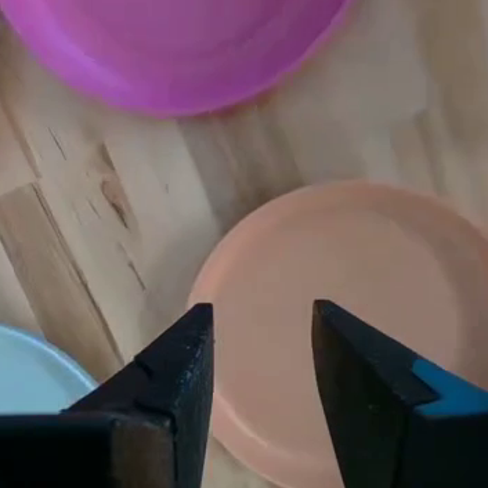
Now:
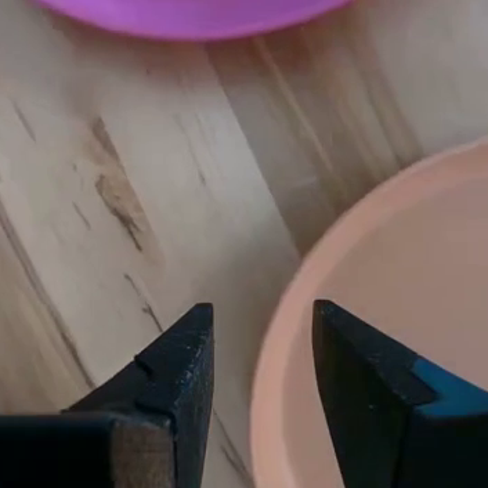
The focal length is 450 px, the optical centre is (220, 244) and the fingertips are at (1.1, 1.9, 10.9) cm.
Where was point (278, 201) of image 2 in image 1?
[211, 203]
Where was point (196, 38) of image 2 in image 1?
[170, 115]
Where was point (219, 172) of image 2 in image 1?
[176, 183]
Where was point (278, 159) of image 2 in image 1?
[213, 178]
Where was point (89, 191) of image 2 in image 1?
[96, 190]
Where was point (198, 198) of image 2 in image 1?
[163, 199]
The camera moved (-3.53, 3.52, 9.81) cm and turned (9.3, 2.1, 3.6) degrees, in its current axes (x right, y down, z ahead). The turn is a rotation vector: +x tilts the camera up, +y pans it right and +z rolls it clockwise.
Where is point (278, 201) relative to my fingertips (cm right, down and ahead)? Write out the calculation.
Same point in image 1: (211, 203)
Lens distortion: small
With the camera's turn undone = (211, 203) rotated by (-9.3, -2.1, -3.6) degrees = (194, 277)
Shift in x = 194 - 278 = -84 px
Pixels from centre = 194 - 220 = -26 px
Depth = (focal length * move right - pixels from centre * move ahead) / shift = (450 * (-3.53) - (-26) * 9.81) / (-84) = (-1588.5 - (-255.06)) / (-84) = -1333.44 / (-84) = 15.9 cm
Right of the camera = (x - centre x) * depth / focal length = (278 - 220) * 15.9 / 450 = 2.0 cm
Down from the camera = (y - centre y) * depth / focal length = (201 - 244) * 15.9 / 450 = -1.5 cm
Offset = (right, down, depth) - fingertips = (2.0, -1.5, 15.9) - (1.1, 1.9, 10.9) = (0.9, -3.4, 5.0) cm
Between the fingers? no
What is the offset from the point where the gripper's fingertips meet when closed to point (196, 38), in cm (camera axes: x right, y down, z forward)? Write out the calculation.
Same point in image 1: (170, 115)
Lens distortion: small
With the camera's turn undone = (170, 115) rotated by (-9.3, -2.1, -3.6) degrees = (150, 194)
Shift in y = 194 - 38 = 156 px
Pixels from centre = 194 - 244 = -50 px
Depth = (focal length * move down - pixels from centre * move ahead) / shift = (450 * 3.52 - (-50) * 9.81) / 156 = (1584 - (-490.5)) / 156 = 2074.5 / 156 = 13.3 cm
Right of the camera = (x - centre x) * depth / focal length = (196 - 220) * 13.3 / 450 = -0.7 cm
Down from the camera = (y - centre y) * depth / focal length = (38 - 244) * 13.3 / 450 = -6.1 cm
Offset = (right, down, depth) - fingertips = (-0.7, -6.1, 13.3) - (1.1, 1.9, 10.9) = (-1.8, -8.0, 2.4) cm
Between the fingers? no
